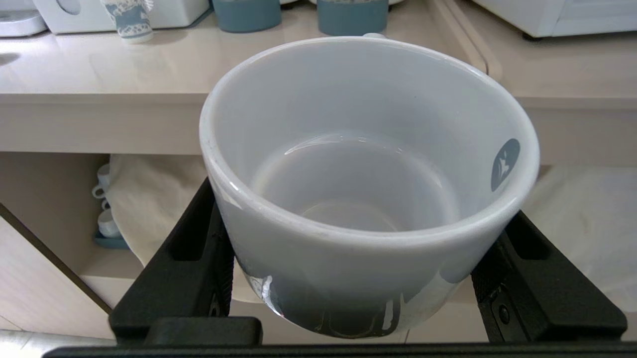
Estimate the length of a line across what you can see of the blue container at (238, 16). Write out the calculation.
True size ≈ 11.1 cm
Opposite edges: (216, 16), (280, 16)
Size in the image = 280 - 216 = 64 px
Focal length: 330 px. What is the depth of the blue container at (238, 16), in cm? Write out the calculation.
Depth = focal length * true size / size in the image = 330 * 11.1 / 64 = 57.2 cm
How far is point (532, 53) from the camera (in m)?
0.430
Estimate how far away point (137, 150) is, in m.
0.483
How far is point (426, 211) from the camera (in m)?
0.123
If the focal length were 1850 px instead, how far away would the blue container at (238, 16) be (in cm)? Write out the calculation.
Depth = focal length * true size / size in the image = 1850 * 11.1 / 64 = 320.9 cm
